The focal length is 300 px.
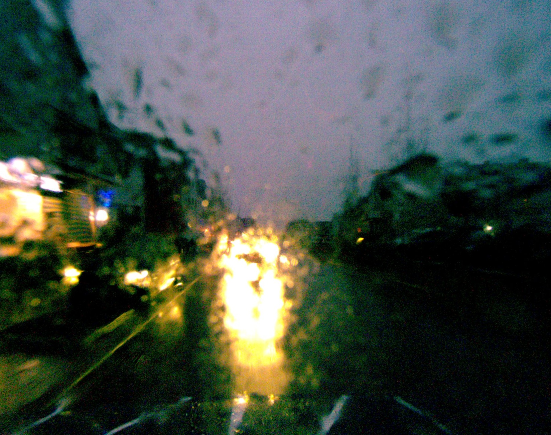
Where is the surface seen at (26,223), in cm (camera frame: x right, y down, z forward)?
(-782, 15, 873)

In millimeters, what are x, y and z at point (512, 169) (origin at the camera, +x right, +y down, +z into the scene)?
(21012, -4190, 30405)

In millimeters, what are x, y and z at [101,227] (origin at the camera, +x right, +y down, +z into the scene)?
(-7405, 390, 12119)

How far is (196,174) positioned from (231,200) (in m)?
8.83

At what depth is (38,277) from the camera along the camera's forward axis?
25.8 feet

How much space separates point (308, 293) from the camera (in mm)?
8569

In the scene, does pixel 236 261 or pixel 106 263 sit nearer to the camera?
pixel 106 263

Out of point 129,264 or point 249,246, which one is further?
point 249,246

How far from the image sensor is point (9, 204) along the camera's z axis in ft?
24.9

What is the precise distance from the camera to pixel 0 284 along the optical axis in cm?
588

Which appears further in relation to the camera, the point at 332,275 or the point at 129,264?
the point at 332,275

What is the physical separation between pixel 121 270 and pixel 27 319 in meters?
2.20

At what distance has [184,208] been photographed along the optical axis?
106ft

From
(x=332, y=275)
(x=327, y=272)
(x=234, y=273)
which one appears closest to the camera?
(x=332, y=275)

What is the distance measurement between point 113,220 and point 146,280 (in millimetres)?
10320

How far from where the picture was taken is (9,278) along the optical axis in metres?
6.01

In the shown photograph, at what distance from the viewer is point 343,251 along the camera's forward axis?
57.5 ft

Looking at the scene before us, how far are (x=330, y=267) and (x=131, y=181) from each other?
11676 mm

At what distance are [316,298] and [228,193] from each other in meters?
25.7

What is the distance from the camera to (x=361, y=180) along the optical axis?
59.3 feet

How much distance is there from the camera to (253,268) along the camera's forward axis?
15.4m

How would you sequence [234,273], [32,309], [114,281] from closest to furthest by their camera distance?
[114,281] → [32,309] → [234,273]

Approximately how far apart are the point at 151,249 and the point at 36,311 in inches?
117
